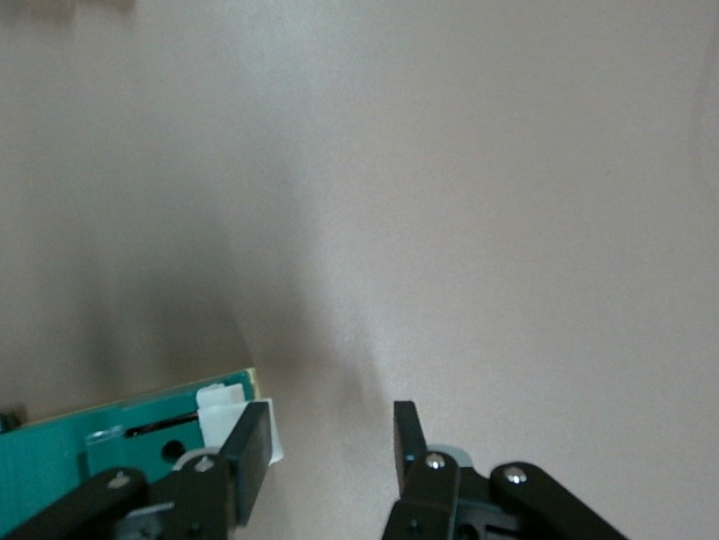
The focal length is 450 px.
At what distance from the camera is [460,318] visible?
235 mm

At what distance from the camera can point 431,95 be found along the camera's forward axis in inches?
9.92

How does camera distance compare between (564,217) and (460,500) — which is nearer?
(460,500)

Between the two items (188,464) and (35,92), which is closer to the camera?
(188,464)

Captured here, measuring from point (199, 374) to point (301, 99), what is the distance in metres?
0.152

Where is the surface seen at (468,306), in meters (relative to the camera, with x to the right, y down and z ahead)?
(0.057, 0.019, 0.236)

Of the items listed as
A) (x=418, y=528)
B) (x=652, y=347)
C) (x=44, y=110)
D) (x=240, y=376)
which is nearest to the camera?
(x=418, y=528)

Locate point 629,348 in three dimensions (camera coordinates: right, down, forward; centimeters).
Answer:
(14.8, 4.3, 24.4)

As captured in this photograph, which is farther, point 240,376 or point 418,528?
point 240,376

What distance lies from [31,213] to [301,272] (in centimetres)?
13.3

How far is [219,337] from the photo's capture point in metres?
0.217

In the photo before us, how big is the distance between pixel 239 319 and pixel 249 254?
0.107 ft

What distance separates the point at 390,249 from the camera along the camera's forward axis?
0.772ft

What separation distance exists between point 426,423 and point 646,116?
0.225 metres

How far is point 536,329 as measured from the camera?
0.239 metres

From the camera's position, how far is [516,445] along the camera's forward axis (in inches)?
8.99

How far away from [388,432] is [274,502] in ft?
0.205

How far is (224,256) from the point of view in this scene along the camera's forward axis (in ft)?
0.733

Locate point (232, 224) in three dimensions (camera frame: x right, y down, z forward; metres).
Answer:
(-0.064, -0.023, 0.226)

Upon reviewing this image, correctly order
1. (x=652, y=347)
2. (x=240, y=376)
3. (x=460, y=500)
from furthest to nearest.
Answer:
(x=652, y=347) > (x=240, y=376) > (x=460, y=500)

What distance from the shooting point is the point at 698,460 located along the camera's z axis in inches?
9.45

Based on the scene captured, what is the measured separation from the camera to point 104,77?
0.229 meters

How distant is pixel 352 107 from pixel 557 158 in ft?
0.396
